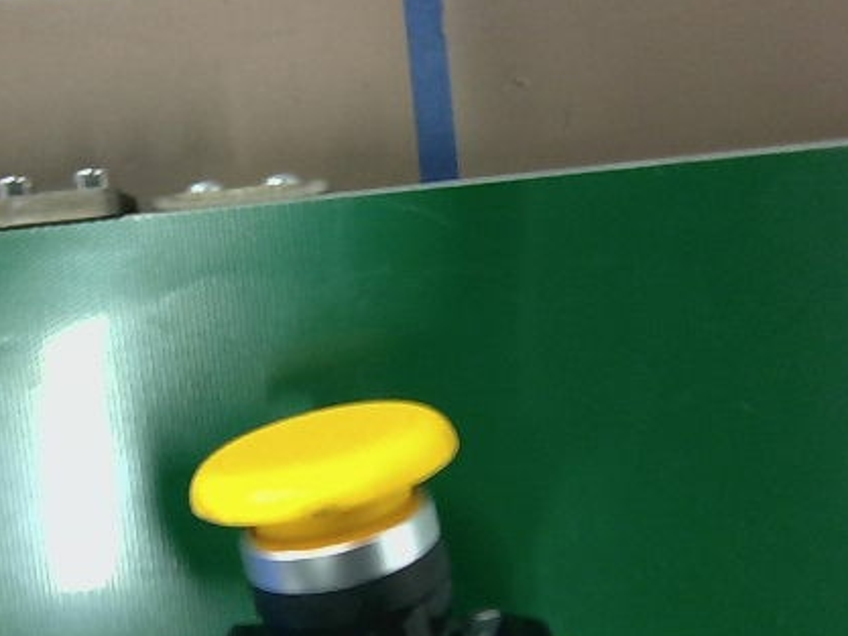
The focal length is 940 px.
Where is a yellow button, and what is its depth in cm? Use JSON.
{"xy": [328, 476], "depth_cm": 14.0}
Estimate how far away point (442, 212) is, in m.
0.176
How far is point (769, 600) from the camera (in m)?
0.183
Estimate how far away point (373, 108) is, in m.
0.243
